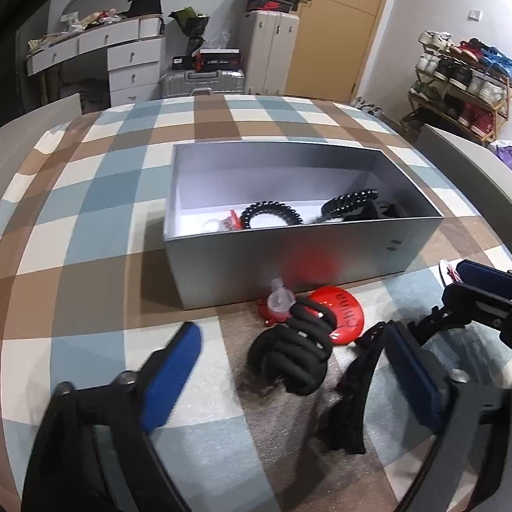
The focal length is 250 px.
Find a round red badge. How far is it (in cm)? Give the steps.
Position in the image: (344, 321)
Edge pixels: (326, 286), (355, 339)
Apparent span = sqrt((355 - 326)^2 + (339 - 286)^2) = 60 px
Actual span: about 4.1 cm
Depth = focal length * actual span / apparent span = 250 * 4.1 / 60 = 17.1 cm
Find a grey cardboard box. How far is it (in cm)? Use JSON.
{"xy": [292, 261], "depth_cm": 14.3}
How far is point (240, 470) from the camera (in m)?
0.095
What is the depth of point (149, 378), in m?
0.064
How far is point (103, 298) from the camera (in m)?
0.137
